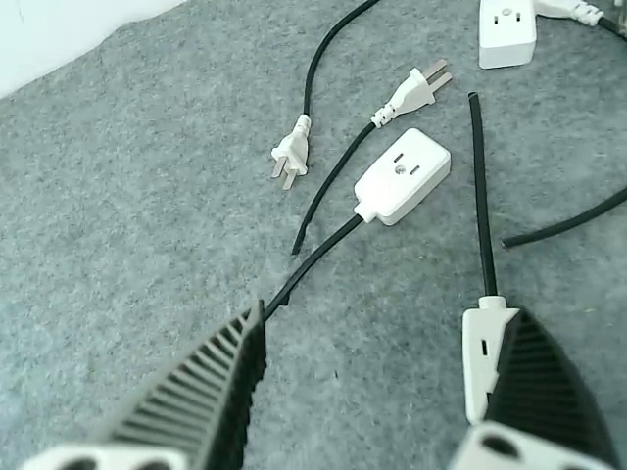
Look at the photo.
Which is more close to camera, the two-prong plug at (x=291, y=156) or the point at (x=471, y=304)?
The point at (x=471, y=304), I think.
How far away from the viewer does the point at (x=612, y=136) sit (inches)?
9.4 in or so.
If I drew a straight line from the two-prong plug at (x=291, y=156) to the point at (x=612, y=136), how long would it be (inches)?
7.0 in or so.
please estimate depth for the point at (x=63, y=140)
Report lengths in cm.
Close to 36.4 cm.
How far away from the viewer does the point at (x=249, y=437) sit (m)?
It's 0.229 m away.
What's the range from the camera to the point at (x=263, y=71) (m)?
Roughly 0.333 m.
